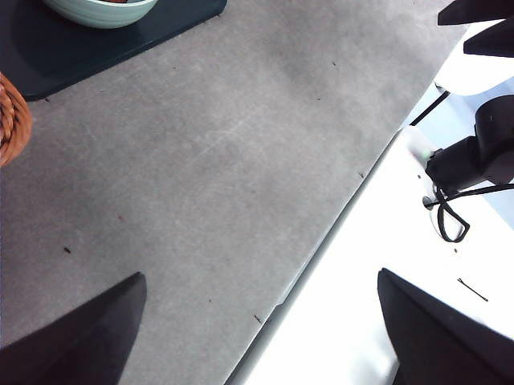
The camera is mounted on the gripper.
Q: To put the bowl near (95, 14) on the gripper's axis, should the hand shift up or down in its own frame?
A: You'd move up.
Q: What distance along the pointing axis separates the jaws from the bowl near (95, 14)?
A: The bowl near (95, 14): 216 mm.
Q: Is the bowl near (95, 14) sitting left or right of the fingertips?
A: Looks like left.
